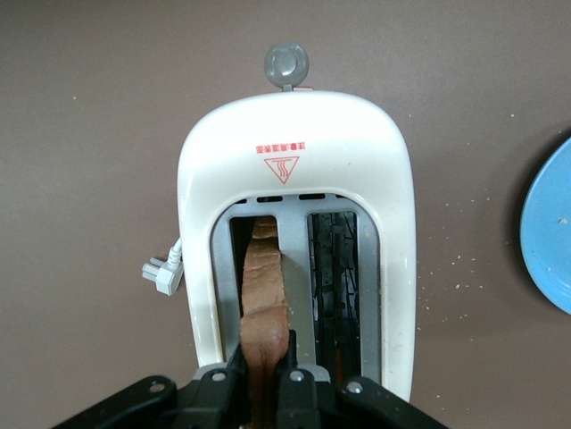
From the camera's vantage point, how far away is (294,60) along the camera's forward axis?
18.2cm

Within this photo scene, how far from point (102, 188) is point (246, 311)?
11.12 inches

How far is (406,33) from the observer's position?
29.6 cm

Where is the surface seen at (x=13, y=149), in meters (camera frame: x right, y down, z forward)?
(-0.283, -0.071, 0.353)

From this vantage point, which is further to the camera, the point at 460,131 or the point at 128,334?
the point at 128,334

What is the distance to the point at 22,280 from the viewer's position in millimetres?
386

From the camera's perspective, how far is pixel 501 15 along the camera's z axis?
286 mm

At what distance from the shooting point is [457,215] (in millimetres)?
325

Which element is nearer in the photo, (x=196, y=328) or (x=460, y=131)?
(x=196, y=328)

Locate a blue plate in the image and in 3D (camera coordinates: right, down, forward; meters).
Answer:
[549,241], at (0.238, 0.021, 0.313)

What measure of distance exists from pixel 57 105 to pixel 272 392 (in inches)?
13.91

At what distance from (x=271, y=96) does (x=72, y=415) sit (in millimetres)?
470

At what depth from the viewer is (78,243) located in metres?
0.369

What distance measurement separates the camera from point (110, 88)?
0.330m

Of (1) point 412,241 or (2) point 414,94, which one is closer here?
(1) point 412,241

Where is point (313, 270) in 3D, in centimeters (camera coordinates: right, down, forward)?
(1.4, 2.9, 19.3)

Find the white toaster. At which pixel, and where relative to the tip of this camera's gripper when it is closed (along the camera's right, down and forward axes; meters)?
[294,144], offset (0.013, -0.098, 0.001)

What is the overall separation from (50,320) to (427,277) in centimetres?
42.0

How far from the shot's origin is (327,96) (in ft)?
0.555
